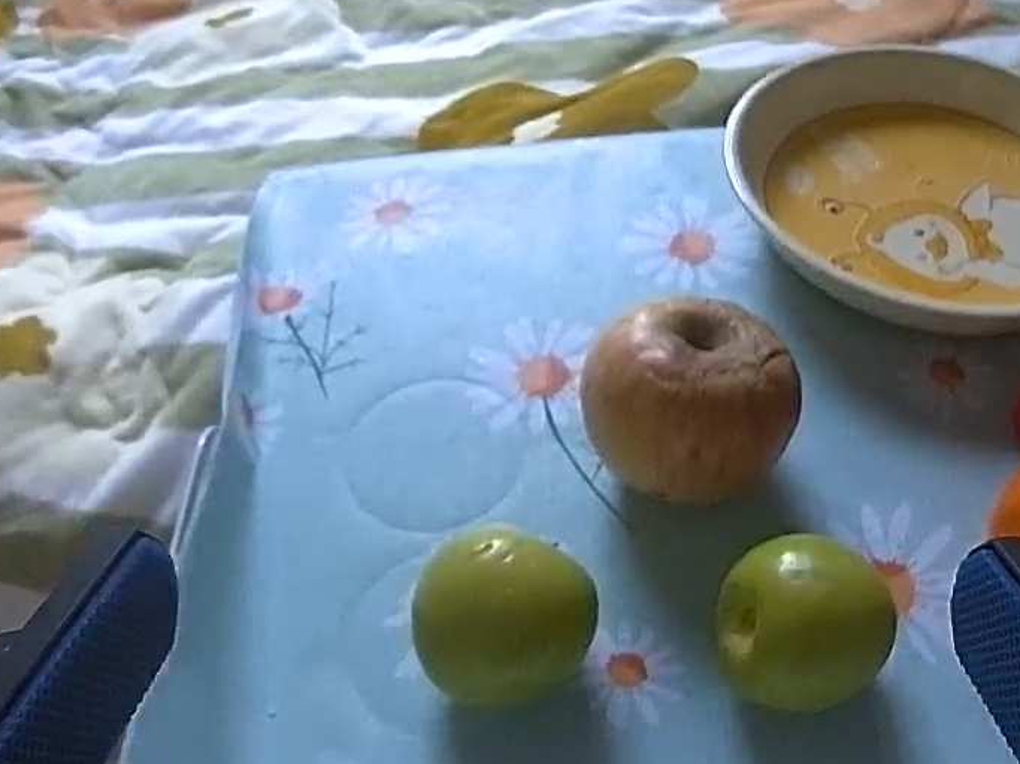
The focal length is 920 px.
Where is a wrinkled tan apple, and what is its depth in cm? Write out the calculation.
Pixel: (689, 403)
Edge pixels: (580, 400), (802, 400)
Size in pixels = 802 - 580 = 222 px
Actual size ≈ 7.2 cm
Depth = focal length × actual size / size in pixels = 920 × 7.2 / 222 = 29.8 cm
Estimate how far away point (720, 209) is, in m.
0.43
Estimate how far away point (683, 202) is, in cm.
43.6
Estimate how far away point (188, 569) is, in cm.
27.3
